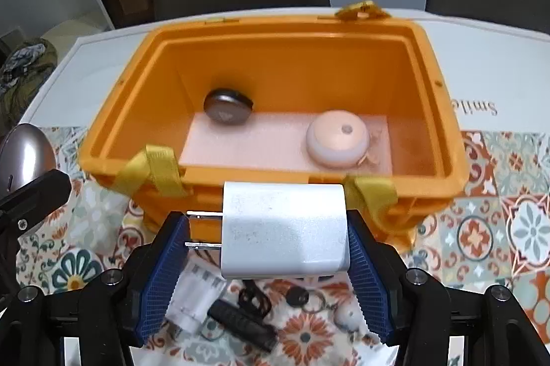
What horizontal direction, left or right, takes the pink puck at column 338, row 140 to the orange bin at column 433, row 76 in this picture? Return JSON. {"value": "right"}
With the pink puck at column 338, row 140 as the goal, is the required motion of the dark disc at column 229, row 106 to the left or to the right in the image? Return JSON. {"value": "right"}
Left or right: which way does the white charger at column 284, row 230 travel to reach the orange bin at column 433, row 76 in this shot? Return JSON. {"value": "right"}
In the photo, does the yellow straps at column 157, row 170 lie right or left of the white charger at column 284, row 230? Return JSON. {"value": "left"}
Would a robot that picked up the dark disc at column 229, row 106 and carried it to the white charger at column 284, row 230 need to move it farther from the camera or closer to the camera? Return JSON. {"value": "closer"}
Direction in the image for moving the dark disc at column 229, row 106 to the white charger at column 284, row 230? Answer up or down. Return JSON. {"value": "down"}
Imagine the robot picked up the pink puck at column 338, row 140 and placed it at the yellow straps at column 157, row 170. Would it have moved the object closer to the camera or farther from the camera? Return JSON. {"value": "closer"}
